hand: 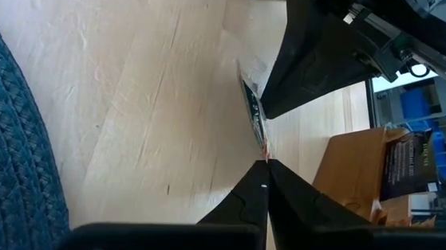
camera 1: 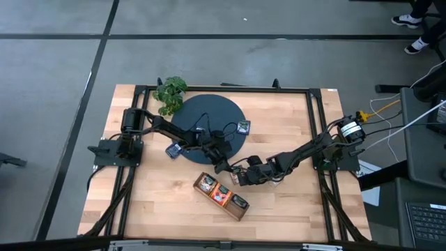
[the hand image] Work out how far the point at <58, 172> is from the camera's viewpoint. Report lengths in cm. 8.5
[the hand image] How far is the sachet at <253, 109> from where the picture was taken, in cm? 16.4
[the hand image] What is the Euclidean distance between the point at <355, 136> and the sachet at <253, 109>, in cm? 11.2
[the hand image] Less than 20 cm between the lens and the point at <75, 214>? yes
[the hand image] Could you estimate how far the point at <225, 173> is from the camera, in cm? 13.6
